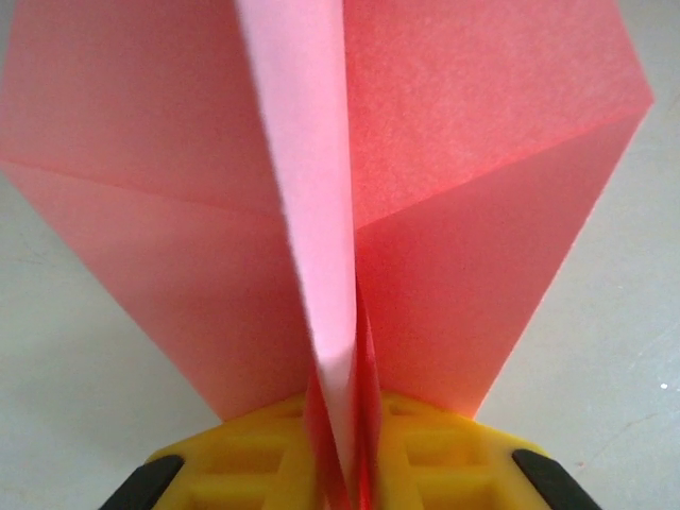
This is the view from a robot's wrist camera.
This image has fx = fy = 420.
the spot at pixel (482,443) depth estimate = 2.6 inches
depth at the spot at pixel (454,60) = 3.0 inches
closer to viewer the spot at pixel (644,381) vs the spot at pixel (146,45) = the spot at pixel (146,45)
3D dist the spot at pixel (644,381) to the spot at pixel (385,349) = 2.8 inches
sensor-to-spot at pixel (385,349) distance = 3.7 inches
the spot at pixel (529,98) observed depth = 3.2 inches
